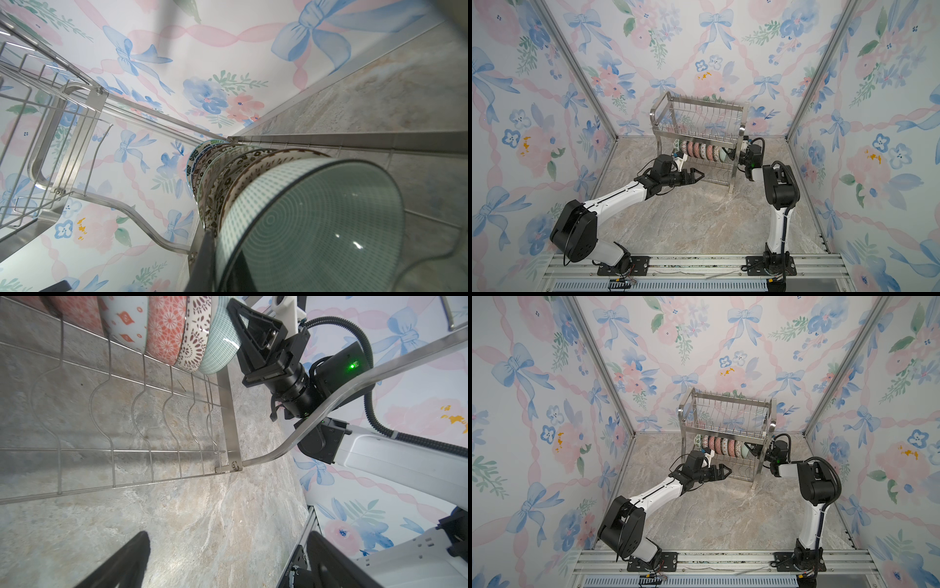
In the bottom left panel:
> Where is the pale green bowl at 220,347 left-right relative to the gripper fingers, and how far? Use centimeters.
left: 1.0
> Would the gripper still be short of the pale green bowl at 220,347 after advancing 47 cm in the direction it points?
no
